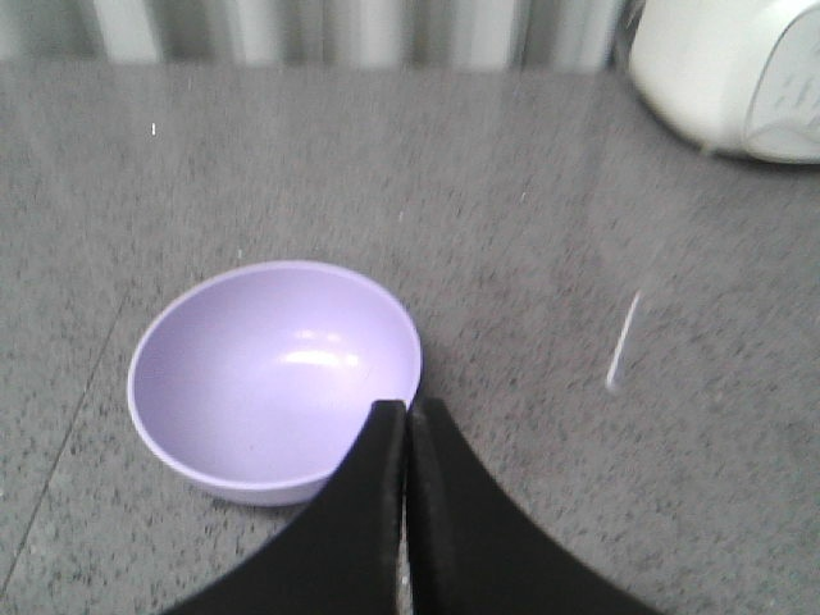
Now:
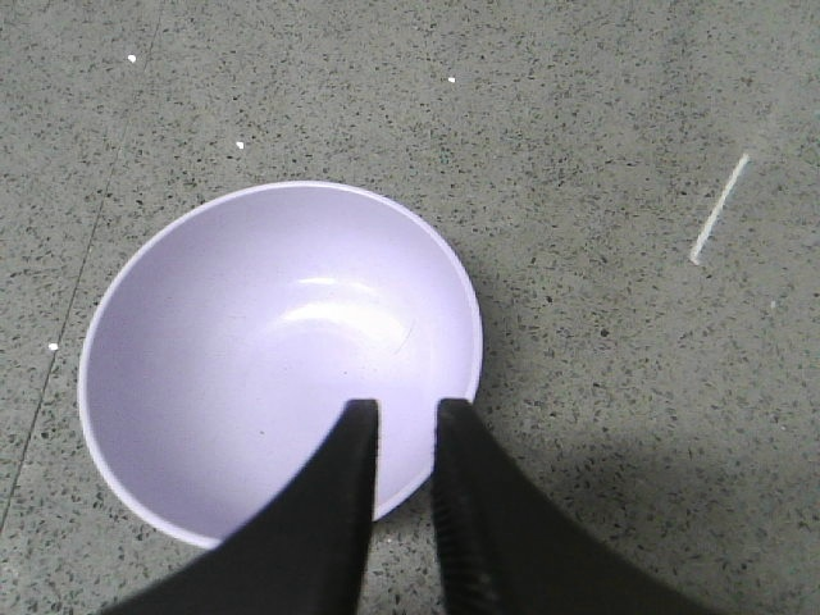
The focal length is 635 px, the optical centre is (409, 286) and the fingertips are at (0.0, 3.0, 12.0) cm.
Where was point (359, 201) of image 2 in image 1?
[336, 277]
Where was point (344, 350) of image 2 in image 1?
[317, 390]
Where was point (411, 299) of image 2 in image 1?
[371, 349]
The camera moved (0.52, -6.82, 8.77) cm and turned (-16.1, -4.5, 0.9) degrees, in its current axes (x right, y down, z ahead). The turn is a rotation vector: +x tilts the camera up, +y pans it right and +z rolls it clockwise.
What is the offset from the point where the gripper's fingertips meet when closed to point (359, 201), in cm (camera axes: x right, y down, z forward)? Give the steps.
Same point in image 1: (336, 277)
Lens distortion: small
Without the rotation = (336, 277) rotated by (16.1, 4.5, -0.9) degrees = (383, 94)
Shift in y = 94 - 201 = -107 px
Pixels from centre = 94 - 286 = -192 px
Depth = (focal length * move down - pixels from centre * move ahead) / shift = (635 * (-6.82) - (-192) * 8.77) / (-107) = (-4330.7 - (-1683.84)) / (-107) = -2646.86 / (-107) = 24.7 cm
Right of the camera = (x - centre x) * depth / focal length = (359 - 409) * 24.7 / 635 = -1.9 cm
Down from the camera = (y - centre y) * depth / focal length = (201 - 286) * 24.7 / 635 = -3.3 cm
Offset = (right, down, depth) - fingertips = (-1.9, -3.3, 24.7) - (0.0, 3.0, 12.0) = (-1.9, -6.3, 12.7) cm
Is that point where the fingertips would close? no
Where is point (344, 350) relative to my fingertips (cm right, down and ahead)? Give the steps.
Same point in image 1: (317, 390)
Lens distortion: small
Without the rotation = (317, 390) rotated by (16.1, 4.5, -0.9) degrees = (368, 211)
Shift in y = 211 - 350 = -139 px
Pixels from centre = 211 - 286 = -75 px
Depth = (focal length * move down - pixels from centre * move ahead) / shift = (635 * (-6.82) - (-75) * 8.77) / (-139) = (-4330.7 - (-657.75)) / (-139) = -3672.95 / (-139) = 26.4 cm
Right of the camera = (x - centre x) * depth / focal length = (344 - 409) * 26.4 / 635 = -2.7 cm
Down from the camera = (y - centre y) * depth / focal length = (350 - 286) * 26.4 / 635 = 2.7 cm
Offset = (right, down, depth) - fingertips = (-2.7, 2.7, 26.4) - (0.0, 3.0, 12.0) = (-2.7, -0.3, 14.4) cm
Is that point where the fingertips would close? no
